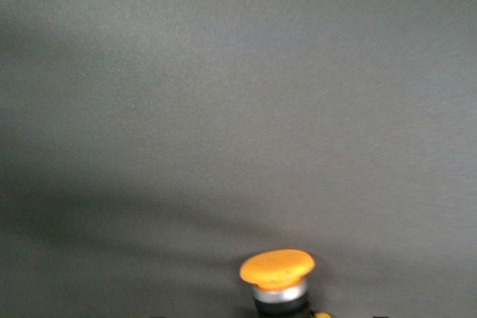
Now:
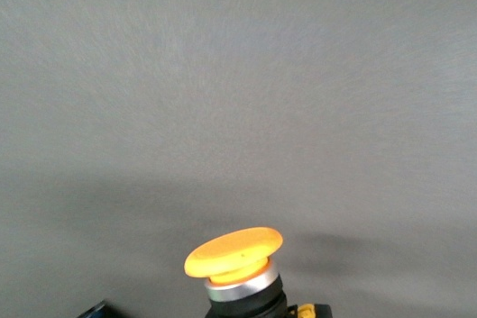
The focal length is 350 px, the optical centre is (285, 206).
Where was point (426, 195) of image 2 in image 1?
[453, 238]
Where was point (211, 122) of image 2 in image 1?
[247, 147]
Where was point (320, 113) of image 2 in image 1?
[357, 149]
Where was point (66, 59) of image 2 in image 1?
[106, 70]
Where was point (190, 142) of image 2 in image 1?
[223, 165]
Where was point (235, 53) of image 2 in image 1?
[279, 82]
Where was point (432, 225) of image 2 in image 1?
[457, 269]
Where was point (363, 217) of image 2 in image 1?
[390, 255]
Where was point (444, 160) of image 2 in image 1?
[474, 206]
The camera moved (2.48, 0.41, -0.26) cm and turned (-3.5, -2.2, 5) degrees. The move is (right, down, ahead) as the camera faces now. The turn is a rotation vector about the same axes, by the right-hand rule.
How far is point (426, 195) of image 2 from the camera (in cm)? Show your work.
Same point in image 1: (453, 238)
Lens distortion: small
Corrected for the turn = (453, 238) rotated by (3.5, 2.2, -5) degrees = (471, 201)
Parallax in x = 471 - 426 = 45 px
Pixels from centre = 471 - 285 = 186 px
Depth = (focal length * move right - pixels from centre * move ahead) / parallax = (350 * 2.48 - 186 * (-0.26)) / 45 = (868 - (-48.36)) / 45 = 916.36 / 45 = 20.4 cm
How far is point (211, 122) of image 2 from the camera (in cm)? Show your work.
Same point in image 1: (247, 147)
Lens distortion: small
Corrected for the turn = (247, 147) rotated by (3.5, 2.2, -5) degrees = (254, 128)
Parallax in x = 254 - 211 = 43 px
Pixels from centre = 254 - 285 = -31 px
Depth = (focal length * move right - pixels from centre * move ahead) / parallax = (350 * 2.48 - (-31) * (-0.26)) / 43 = (868 - 8.06) / 43 = 859.94 / 43 = 20.0 cm
